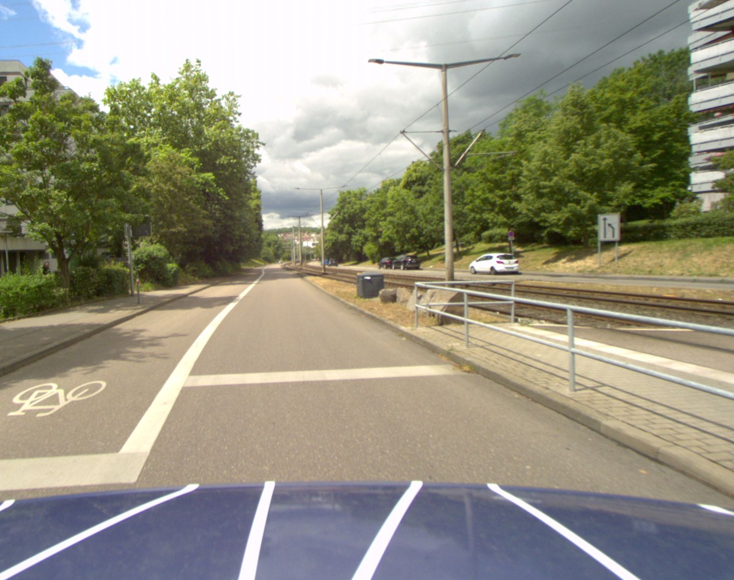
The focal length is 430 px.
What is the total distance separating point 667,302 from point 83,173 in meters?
17.4

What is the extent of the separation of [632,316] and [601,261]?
19.4m

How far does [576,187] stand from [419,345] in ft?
86.9

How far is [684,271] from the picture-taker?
79.0 ft

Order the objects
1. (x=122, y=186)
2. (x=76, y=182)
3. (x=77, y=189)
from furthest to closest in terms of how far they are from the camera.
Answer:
(x=122, y=186), (x=77, y=189), (x=76, y=182)

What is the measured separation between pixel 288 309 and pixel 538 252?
27.9 meters

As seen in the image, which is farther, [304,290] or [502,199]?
[502,199]

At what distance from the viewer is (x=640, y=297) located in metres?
15.0

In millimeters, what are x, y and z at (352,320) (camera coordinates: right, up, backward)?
(-560, -795, -11750)

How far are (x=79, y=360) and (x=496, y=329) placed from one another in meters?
8.06

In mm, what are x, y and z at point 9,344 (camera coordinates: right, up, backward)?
(-7328, -1159, -7585)

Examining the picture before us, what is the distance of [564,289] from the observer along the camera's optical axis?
1807 cm

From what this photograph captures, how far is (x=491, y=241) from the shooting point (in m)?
56.2

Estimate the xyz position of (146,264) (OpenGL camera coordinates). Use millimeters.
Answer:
(-12004, 1315, -21449)

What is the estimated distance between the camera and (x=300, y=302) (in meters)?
16.7

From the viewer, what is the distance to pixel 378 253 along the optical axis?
73939mm

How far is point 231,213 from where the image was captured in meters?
36.0

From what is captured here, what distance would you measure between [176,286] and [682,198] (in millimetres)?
40514

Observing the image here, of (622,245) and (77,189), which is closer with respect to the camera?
(77,189)

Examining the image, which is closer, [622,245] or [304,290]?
[304,290]

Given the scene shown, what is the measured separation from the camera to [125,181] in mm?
13882

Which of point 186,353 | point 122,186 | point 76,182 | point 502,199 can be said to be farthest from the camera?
point 502,199

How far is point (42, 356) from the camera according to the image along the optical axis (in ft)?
21.7
